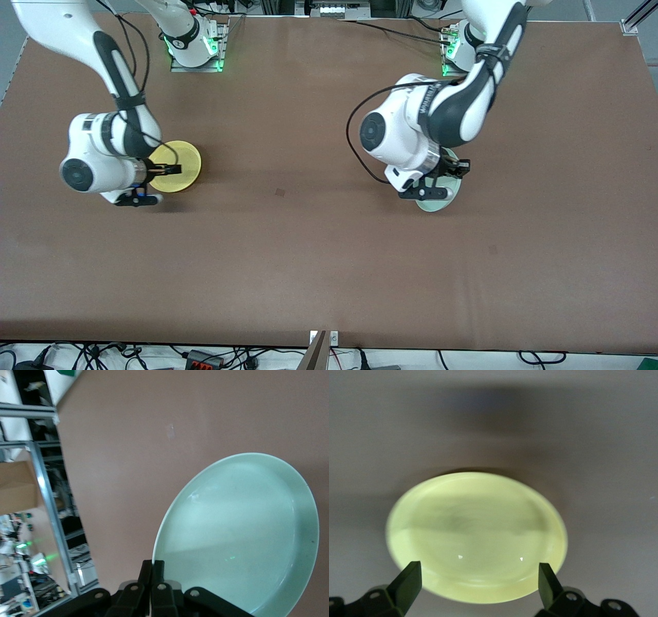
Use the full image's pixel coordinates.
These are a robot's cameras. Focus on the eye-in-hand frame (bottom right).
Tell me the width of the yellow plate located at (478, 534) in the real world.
approximately 187 millimeters
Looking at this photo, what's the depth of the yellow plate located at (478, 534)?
approximately 222 millimeters
